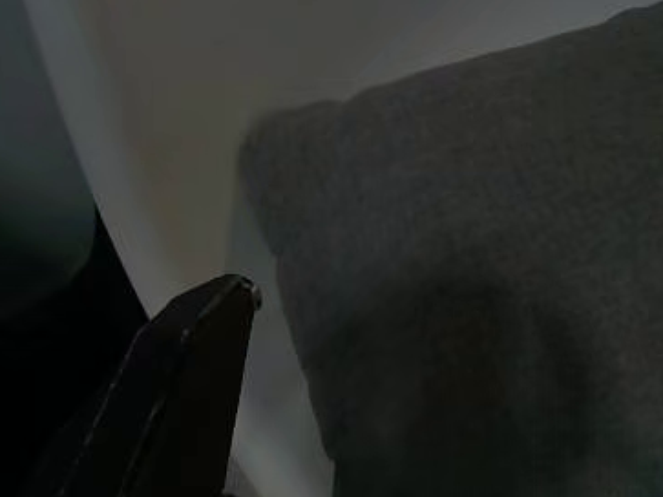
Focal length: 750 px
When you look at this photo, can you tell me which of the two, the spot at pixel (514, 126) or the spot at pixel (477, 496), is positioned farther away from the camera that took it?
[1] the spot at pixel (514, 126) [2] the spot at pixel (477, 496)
[1]
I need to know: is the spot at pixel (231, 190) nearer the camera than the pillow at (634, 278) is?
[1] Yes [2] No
[2]
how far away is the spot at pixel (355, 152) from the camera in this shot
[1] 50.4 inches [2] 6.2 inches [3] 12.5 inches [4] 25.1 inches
[3]
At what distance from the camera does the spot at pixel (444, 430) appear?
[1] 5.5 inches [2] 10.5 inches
[2]
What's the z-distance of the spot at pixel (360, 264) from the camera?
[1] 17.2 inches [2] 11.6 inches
[2]
